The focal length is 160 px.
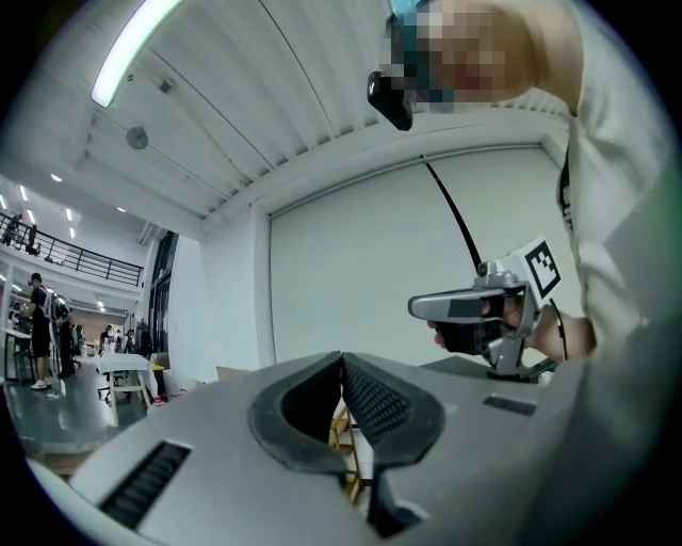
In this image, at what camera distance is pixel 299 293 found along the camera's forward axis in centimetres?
140.5

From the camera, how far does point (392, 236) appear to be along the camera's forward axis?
125.7 centimetres

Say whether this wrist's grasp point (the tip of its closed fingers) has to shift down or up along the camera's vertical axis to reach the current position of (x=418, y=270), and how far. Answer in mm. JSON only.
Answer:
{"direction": "up", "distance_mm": 70}

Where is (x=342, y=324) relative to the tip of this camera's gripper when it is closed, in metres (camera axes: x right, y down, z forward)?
(0.013, 0.352, 1.106)

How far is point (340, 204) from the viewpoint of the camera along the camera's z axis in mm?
1502

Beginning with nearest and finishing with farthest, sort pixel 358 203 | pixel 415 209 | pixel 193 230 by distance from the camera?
pixel 415 209 < pixel 358 203 < pixel 193 230

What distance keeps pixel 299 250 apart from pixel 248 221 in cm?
74.6

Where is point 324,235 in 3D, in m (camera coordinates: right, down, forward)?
(-0.143, -0.348, 1.469)

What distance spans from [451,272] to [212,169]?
248.6 centimetres

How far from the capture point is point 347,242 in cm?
137.2

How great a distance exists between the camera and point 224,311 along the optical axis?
145.4cm

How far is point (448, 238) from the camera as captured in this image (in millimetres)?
1112

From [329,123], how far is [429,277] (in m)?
1.628

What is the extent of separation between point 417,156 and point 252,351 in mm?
2397

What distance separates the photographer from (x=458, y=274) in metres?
1.034

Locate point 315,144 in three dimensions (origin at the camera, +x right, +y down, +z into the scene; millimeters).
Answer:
(-246, -1317, 1394)

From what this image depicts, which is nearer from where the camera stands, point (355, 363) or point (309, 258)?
point (355, 363)

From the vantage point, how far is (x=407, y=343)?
3.400 feet

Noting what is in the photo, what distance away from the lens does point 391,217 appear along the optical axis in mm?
1297

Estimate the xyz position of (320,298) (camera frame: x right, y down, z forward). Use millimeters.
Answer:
(-165, 214, 1332)

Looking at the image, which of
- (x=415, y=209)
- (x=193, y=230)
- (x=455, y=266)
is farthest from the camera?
(x=193, y=230)

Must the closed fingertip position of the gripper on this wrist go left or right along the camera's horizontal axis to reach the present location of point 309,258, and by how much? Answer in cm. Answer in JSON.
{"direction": "left", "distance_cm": 28.7}

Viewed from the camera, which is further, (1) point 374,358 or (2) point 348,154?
(2) point 348,154

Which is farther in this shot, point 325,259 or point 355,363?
point 325,259

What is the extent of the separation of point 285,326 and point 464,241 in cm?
166.3

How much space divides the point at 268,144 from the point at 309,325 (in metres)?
1.769

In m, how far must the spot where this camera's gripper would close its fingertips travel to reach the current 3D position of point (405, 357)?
1.153
